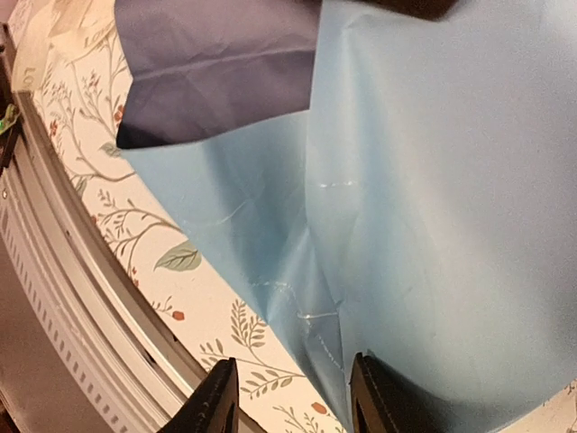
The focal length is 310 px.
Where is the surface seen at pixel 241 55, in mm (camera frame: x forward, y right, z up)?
(125, -22, 72)

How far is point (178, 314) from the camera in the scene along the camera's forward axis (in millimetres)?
152

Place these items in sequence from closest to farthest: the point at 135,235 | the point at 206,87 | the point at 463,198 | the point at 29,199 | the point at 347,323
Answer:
the point at 463,198 < the point at 347,323 < the point at 206,87 < the point at 135,235 < the point at 29,199

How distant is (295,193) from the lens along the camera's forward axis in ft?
0.388

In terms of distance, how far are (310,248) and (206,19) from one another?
0.117 meters

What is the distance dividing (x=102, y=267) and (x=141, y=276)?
39mm

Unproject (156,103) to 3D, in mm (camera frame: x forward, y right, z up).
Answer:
(147, -71, 59)

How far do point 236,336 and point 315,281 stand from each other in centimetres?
5.4

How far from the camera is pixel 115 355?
0.569ft

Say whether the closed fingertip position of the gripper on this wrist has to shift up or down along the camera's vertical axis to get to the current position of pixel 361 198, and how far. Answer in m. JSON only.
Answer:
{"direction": "up", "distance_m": 0.058}

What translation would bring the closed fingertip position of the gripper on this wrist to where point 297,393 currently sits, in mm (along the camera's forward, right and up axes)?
(39, 2, -35)

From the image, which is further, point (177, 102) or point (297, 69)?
point (177, 102)

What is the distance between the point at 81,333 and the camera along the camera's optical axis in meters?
0.184

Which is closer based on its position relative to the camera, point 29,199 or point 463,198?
point 463,198

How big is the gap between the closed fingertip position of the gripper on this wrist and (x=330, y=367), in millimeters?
33

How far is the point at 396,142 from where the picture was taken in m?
0.094

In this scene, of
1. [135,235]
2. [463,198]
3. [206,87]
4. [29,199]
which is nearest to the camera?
[463,198]

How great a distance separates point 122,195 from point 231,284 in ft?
0.283

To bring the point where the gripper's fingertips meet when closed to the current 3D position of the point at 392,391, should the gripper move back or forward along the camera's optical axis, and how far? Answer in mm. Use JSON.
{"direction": "back", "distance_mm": 23}

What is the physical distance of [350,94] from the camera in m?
0.102

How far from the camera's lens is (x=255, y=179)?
0.389ft

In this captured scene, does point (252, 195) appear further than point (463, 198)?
Yes

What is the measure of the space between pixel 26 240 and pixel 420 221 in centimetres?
30.6

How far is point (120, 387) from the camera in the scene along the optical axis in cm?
17.4

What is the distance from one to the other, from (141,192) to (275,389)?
0.412 feet

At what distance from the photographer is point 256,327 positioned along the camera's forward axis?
13.7cm

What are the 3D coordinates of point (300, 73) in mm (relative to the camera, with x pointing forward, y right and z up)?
(117, 4, 58)
